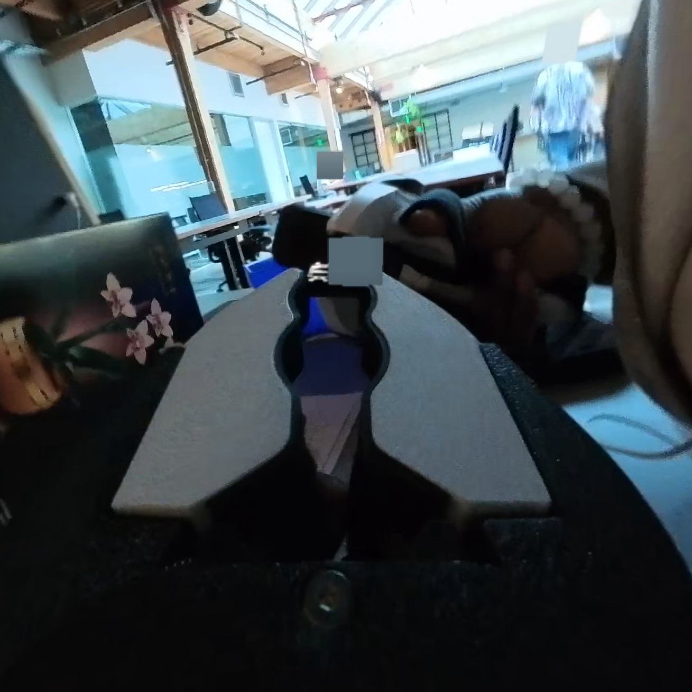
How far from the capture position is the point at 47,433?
0.940ft

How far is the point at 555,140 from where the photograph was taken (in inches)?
96.07

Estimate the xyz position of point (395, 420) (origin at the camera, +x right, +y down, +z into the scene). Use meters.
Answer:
(0.009, 0.013, 0.079)

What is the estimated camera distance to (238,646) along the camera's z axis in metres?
0.049

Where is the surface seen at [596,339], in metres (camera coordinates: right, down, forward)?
(0.199, -0.008, 0.348)

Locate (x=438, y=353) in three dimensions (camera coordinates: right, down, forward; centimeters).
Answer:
(2.0, 0.1, 9.3)

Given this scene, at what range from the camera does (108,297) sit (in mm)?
330

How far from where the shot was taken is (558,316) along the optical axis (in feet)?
0.763

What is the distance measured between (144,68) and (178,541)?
601.6 cm

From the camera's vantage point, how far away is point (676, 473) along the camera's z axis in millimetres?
237

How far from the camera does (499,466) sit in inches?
2.84

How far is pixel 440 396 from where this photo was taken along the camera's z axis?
0.275ft

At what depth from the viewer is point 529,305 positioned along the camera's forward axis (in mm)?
222
